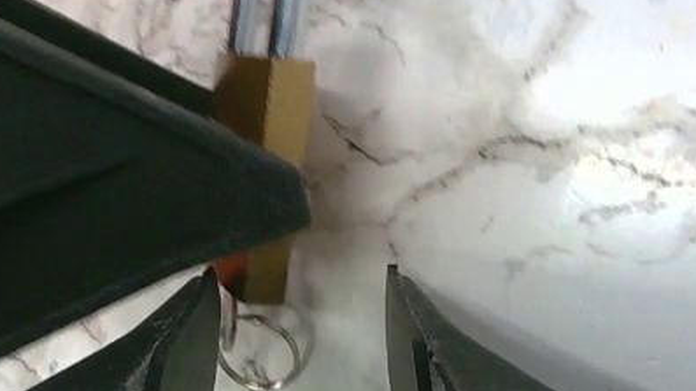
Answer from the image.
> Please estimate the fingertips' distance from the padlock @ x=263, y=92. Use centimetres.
4.5
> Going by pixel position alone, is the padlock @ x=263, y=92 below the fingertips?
no
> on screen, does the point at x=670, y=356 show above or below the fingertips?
below
